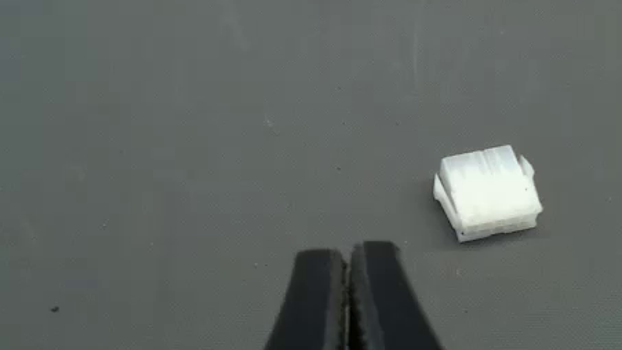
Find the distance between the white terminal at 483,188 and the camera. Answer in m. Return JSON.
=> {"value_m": 0.257}
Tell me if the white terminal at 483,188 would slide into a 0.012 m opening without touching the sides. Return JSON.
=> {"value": false}
